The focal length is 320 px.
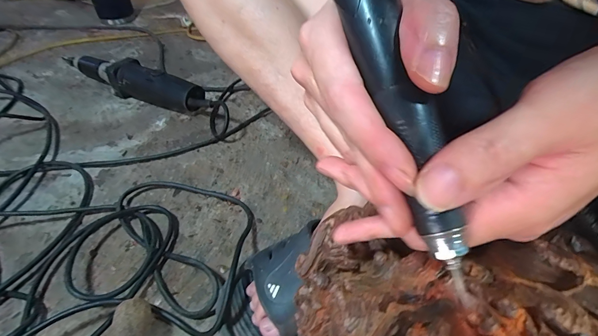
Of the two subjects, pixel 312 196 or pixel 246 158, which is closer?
pixel 312 196

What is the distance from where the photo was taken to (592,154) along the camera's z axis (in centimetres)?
11.3

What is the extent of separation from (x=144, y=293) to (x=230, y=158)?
231 millimetres

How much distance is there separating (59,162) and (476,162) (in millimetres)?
583

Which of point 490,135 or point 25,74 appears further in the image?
point 25,74

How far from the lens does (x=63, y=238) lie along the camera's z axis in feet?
1.303

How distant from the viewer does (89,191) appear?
464 millimetres

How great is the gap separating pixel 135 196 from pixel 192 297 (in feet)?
0.577

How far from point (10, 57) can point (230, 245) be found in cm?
76.1

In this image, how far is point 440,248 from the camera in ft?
0.413

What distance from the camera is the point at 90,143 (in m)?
0.553

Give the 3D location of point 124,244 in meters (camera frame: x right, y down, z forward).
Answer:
(-0.218, 0.096, 0.403)

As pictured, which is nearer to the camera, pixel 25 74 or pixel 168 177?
pixel 168 177

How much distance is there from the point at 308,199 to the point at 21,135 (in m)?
0.521

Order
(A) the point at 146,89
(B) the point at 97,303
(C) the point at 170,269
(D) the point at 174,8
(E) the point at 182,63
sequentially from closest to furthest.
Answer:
1. (B) the point at 97,303
2. (C) the point at 170,269
3. (A) the point at 146,89
4. (E) the point at 182,63
5. (D) the point at 174,8

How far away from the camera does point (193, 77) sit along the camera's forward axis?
749 millimetres

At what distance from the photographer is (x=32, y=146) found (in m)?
0.544

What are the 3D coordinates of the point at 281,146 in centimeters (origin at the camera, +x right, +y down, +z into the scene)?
(-3.0, -3.7, 54.9)

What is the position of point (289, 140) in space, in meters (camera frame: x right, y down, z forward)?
(-0.017, -0.048, 0.563)

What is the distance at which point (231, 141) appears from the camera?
1.814 feet

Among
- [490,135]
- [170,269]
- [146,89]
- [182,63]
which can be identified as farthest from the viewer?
[182,63]

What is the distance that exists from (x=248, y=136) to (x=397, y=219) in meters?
0.463

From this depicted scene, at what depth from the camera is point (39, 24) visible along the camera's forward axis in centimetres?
84.1
